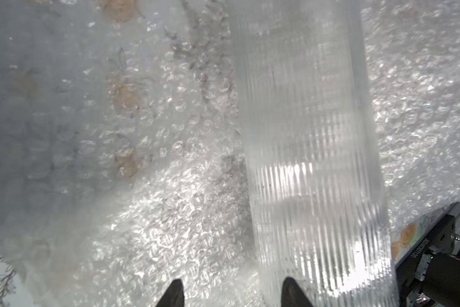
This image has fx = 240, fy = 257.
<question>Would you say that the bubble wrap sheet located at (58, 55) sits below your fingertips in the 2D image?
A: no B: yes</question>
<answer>A</answer>
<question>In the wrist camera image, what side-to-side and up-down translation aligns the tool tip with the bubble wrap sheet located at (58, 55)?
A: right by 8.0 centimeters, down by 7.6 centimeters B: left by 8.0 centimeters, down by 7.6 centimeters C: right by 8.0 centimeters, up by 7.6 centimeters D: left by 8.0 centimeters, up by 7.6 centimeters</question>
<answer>D</answer>
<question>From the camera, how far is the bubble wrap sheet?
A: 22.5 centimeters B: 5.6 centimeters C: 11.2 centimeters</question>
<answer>C</answer>
